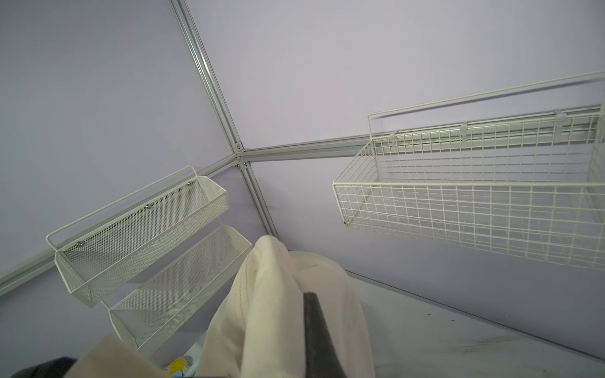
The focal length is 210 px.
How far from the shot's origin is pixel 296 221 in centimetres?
73.8

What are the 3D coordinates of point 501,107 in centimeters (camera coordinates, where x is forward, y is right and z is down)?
(28.6, 27.4, -9.7)

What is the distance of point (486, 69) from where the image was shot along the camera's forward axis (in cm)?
27.8

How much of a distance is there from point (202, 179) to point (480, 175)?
0.630 m

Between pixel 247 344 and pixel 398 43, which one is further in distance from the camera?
pixel 398 43

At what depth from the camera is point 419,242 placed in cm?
47.3

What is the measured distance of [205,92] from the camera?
0.662m

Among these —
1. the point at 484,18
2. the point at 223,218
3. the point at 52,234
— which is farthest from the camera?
the point at 223,218

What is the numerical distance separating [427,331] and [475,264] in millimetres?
169

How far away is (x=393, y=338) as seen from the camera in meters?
0.466

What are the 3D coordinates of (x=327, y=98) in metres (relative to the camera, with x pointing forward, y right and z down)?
(0.443, 0.061, -0.167)

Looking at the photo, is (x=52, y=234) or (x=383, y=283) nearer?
(x=52, y=234)

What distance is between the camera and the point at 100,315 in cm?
49.7

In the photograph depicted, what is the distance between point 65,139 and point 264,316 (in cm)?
63.2

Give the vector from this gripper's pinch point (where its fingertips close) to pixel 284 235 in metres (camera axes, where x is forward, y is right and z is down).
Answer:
(0.737, -0.055, 0.136)

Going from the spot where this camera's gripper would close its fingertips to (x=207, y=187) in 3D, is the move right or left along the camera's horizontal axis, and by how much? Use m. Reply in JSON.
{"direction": "left", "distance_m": 0.263}

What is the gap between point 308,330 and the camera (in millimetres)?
71

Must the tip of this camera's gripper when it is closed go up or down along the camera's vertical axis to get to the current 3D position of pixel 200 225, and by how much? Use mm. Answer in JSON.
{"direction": "down", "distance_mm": 45}

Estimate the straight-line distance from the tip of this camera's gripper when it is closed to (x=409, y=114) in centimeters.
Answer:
36.4

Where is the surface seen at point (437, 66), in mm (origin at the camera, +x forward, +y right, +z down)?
(307, 203, -159)

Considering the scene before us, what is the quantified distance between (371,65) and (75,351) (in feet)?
2.711

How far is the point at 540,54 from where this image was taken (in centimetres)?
24.5

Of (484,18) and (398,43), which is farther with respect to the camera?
(398,43)

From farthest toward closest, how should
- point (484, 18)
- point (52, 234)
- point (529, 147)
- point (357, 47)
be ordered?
1. point (52, 234)
2. point (357, 47)
3. point (529, 147)
4. point (484, 18)

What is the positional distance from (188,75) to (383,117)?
56.7 centimetres

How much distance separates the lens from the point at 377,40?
339 millimetres

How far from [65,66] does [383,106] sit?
659 millimetres
